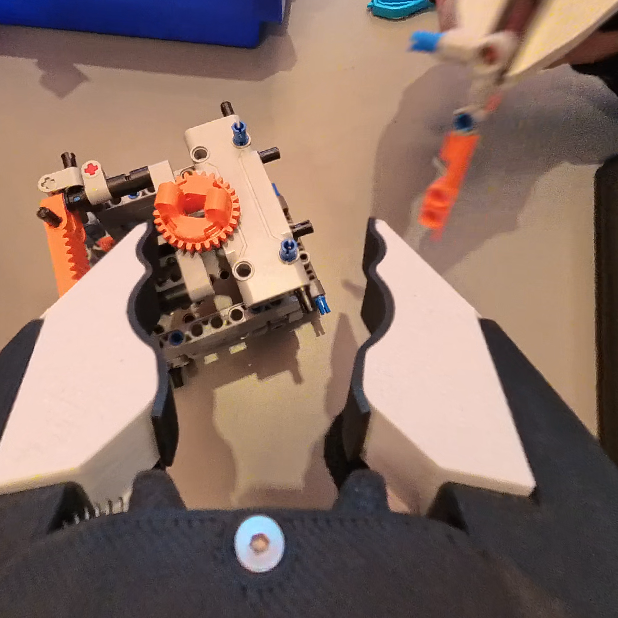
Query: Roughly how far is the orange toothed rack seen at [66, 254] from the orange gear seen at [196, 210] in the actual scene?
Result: 0.047m
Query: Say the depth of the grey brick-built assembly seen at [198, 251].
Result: 0.128m
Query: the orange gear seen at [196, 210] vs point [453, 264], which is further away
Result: point [453, 264]
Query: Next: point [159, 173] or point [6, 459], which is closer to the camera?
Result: point [6, 459]
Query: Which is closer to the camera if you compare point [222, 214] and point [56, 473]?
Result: point [56, 473]
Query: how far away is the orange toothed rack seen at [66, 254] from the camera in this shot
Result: 0.128m
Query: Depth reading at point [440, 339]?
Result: 0.089m
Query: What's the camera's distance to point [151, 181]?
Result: 0.137m
